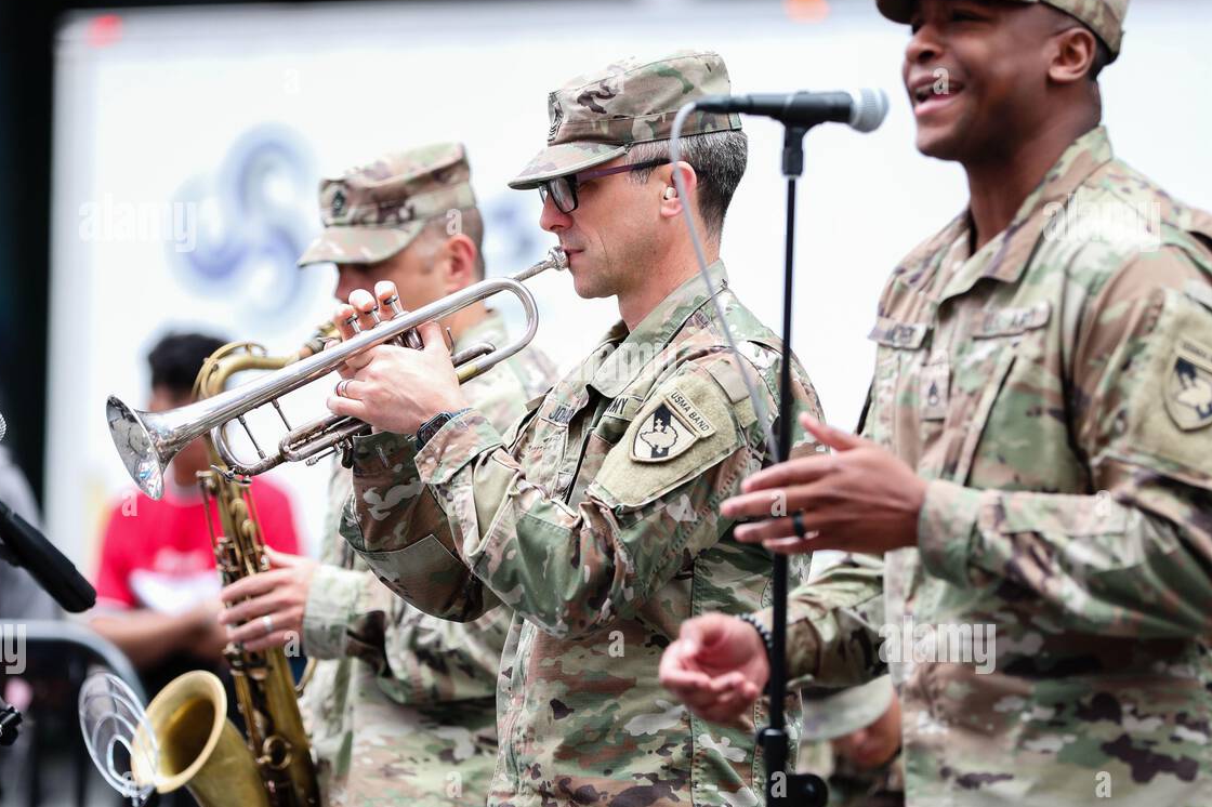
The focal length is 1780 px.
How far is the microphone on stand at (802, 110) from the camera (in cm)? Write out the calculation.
Endpoints: (694, 110), (888, 110)
True span ≈ 33.5 cm
Span in pixels = 888 − 694 = 194 px
Distance = focal length × true span ÷ span in pixels = 1780 × 33.5 ÷ 194 = 307.4 cm
